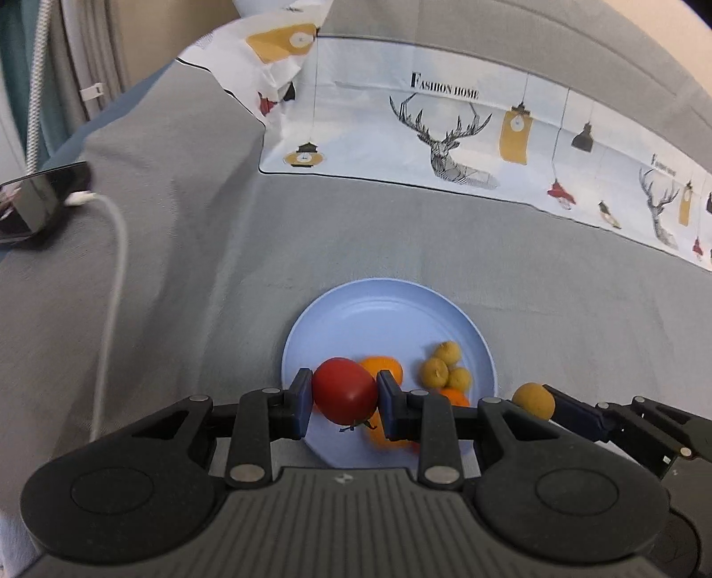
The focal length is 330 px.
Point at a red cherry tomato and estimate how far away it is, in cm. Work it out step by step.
Position in the image: (345, 390)
Endpoints: (321, 411), (367, 371)
Apparent size = √((367 − 321)² + (411 − 371)²) = 61 px
Real size ≈ 2.6 cm
Distance from the camera = focal length × real size ÷ apparent size = 330 × 2.6 ÷ 61 = 14.1 cm
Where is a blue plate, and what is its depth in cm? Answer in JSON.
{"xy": [394, 318], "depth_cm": 31.9}
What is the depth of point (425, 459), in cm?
6.5
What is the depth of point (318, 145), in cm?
49.2
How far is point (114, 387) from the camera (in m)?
0.158
